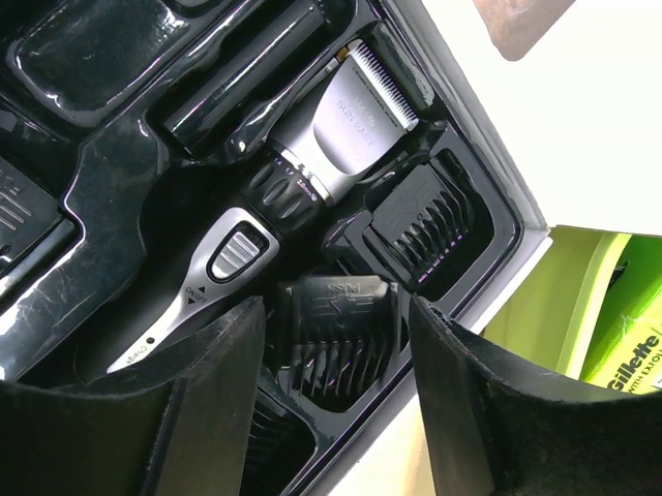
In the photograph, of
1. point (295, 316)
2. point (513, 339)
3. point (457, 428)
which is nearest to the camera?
point (457, 428)

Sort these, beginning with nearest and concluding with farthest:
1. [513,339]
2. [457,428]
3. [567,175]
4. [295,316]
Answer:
[457,428] < [295,316] < [567,175] < [513,339]

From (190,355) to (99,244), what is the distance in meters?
0.062

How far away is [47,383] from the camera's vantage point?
13.3 centimetres

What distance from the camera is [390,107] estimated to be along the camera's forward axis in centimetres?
16.6

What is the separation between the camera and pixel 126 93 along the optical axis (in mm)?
138

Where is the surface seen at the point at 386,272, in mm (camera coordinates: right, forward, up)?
(20, 171, -7)

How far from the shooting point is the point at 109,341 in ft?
0.447

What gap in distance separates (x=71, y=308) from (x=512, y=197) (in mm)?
177

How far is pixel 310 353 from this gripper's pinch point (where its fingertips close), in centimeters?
2.6

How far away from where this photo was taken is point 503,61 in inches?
6.16

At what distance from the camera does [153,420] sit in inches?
2.36

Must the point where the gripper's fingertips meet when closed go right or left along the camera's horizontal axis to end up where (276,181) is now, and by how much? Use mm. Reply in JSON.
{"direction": "left", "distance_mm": 21}

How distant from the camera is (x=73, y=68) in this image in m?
0.134

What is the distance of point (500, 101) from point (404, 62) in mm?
41

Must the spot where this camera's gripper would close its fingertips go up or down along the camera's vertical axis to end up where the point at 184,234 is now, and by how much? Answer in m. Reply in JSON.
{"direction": "up", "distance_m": 0.025}

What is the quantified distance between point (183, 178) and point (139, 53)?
0.154 feet

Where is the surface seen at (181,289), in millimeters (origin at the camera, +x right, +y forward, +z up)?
(-54, 138, -12)

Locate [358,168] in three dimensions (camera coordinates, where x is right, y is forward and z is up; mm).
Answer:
(7, 158, 33)

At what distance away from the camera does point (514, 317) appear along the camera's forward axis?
0.232 metres

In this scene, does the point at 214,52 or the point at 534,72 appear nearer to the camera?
the point at 214,52

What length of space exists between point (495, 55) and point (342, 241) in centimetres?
9.2

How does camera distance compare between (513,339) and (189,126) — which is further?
(513,339)

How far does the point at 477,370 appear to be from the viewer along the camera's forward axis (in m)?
0.078

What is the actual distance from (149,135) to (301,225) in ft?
0.191

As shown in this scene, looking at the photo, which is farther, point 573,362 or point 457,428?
point 573,362

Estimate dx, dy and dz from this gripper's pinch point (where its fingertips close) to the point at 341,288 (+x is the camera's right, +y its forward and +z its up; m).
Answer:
(0.002, 0.010, 0.004)
